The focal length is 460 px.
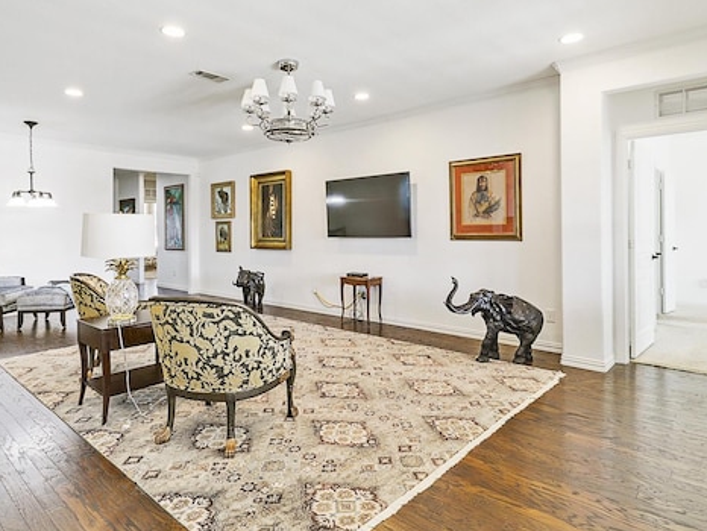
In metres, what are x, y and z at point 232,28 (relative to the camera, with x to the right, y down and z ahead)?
(-0.87, -1.71, 3.12)

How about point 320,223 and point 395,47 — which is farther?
point 320,223

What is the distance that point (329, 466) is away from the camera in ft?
8.20

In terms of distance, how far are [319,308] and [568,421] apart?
436 cm

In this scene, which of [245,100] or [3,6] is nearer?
[3,6]

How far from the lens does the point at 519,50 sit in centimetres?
370

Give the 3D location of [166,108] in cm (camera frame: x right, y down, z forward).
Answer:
(-221, -186, 519)

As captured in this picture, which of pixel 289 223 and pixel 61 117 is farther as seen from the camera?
pixel 289 223

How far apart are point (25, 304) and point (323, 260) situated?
3.93 metres

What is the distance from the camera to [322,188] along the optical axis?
676cm

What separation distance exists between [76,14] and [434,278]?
4368 mm

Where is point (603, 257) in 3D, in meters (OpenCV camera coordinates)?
(2.19, -0.09, 4.06)

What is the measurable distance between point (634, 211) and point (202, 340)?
13.2 feet

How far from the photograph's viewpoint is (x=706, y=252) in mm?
7092

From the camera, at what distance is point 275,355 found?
277 centimetres

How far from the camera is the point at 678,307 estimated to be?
23.6ft

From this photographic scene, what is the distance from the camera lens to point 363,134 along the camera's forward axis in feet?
20.2

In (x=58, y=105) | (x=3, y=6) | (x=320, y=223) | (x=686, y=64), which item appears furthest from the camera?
(x=320, y=223)

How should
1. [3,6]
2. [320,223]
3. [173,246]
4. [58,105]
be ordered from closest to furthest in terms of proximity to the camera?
1. [3,6]
2. [58,105]
3. [320,223]
4. [173,246]

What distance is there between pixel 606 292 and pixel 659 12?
2250 millimetres

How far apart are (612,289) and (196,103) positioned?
4.70 m

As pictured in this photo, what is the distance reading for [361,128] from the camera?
6166 mm

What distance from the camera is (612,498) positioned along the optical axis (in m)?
2.24
